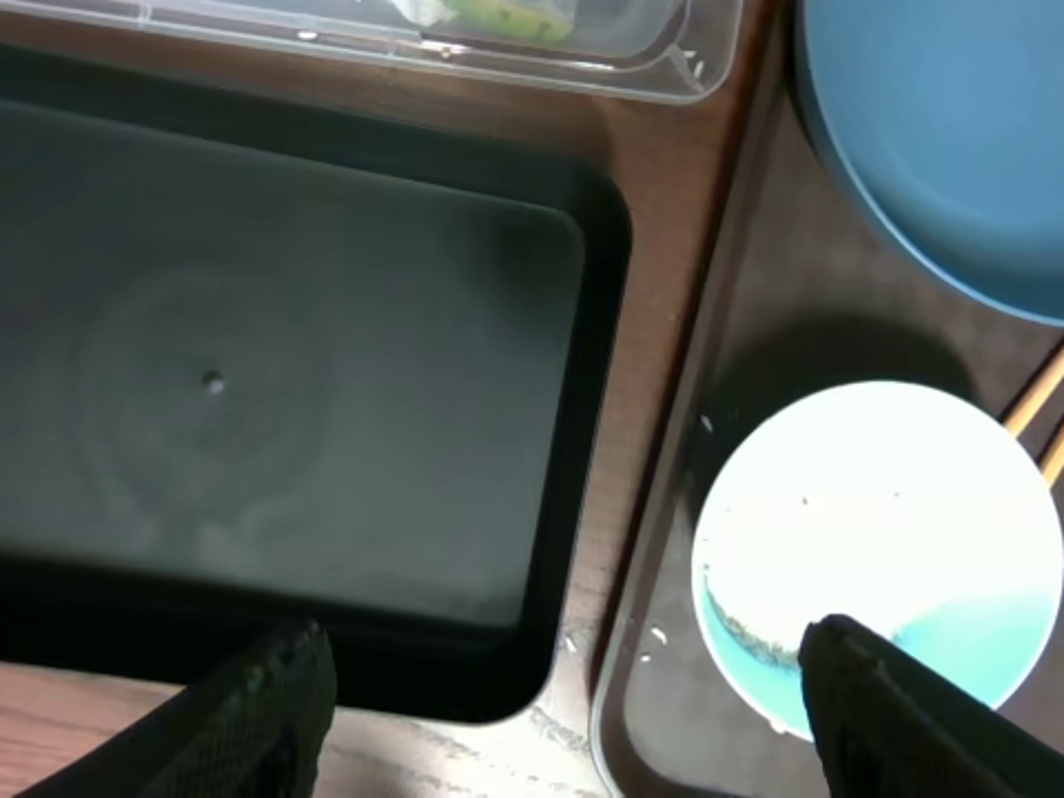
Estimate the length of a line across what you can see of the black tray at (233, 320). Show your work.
True span ≈ 19.6 cm
Edges: (166, 680), (243, 95)
Span in the image = sqrt((243 - 166)^2 + (680 - 95)^2) = 590 px
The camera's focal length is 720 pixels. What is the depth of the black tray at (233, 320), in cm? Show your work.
Depth = focal length * true span / span in the image = 720 * 19.6 / 590 = 23.9 cm
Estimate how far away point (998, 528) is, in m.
0.250
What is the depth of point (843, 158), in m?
0.225
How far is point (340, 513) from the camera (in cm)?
27.0
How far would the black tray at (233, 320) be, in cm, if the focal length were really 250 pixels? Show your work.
Depth = focal length * true span / span in the image = 250 * 19.6 / 590 = 8.3 cm
